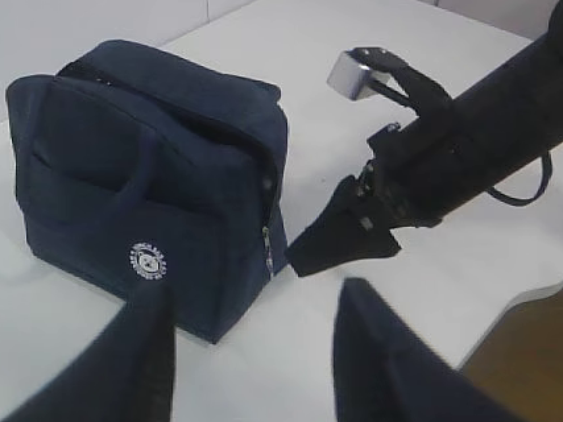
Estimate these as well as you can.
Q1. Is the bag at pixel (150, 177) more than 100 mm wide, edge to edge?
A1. Yes

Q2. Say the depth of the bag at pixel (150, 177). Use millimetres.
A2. 450 mm

